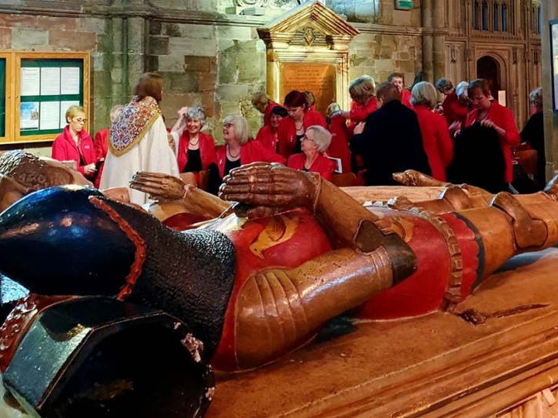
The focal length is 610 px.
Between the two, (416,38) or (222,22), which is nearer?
(222,22)

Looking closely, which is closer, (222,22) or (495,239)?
(495,239)

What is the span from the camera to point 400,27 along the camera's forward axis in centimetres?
1135

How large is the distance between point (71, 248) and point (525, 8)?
14151 millimetres

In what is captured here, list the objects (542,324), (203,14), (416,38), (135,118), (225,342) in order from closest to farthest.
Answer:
(225,342), (542,324), (135,118), (203,14), (416,38)

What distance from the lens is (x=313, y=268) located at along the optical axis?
1636mm

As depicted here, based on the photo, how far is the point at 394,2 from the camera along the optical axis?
37.3 feet

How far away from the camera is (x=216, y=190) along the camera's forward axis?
5.02 meters

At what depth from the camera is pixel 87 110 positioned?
27.0 ft

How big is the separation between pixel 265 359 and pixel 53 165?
3.36 feet

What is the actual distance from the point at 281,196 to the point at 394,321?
59cm

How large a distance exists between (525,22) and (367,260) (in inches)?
529

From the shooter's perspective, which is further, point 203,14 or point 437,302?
point 203,14

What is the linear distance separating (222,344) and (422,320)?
0.72 m

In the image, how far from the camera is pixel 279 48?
31.9 ft

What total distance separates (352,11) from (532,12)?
4.62 metres

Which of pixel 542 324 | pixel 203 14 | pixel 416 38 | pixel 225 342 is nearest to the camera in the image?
pixel 225 342

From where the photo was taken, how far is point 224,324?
5.07ft

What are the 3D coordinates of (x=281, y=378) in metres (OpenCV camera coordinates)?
(0.01, 0.43, 1.56)

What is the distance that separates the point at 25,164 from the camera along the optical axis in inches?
78.7

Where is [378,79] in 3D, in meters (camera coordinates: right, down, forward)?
(1.82, -2.38, 11.26)

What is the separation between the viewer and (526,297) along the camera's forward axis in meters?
2.13

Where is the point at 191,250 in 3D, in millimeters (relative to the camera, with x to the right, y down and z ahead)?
(-220, 105, 1552)
